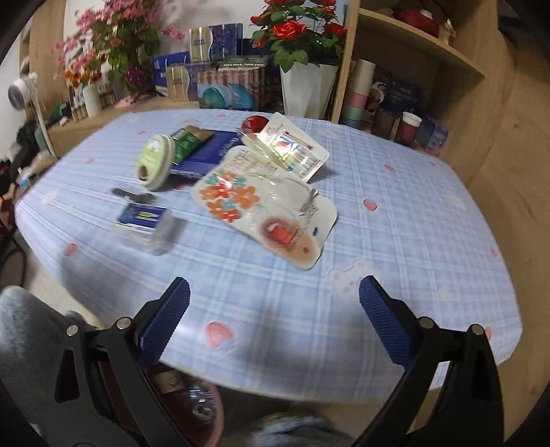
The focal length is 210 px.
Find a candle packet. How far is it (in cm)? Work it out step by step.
Position in the image: (254, 196)
Edges: (213, 169), (325, 239)
Size in the image = √((325 − 213)² + (239 − 169)²) = 132 px
Physical size ≈ 16.7 cm
Depth = focal length × physical size / size in the image = 210 × 16.7 / 132 = 26.6 cm
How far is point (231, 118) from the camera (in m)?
0.502
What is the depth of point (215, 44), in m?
0.568
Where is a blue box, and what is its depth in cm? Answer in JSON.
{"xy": [199, 163], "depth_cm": 27.5}
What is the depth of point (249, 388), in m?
0.146
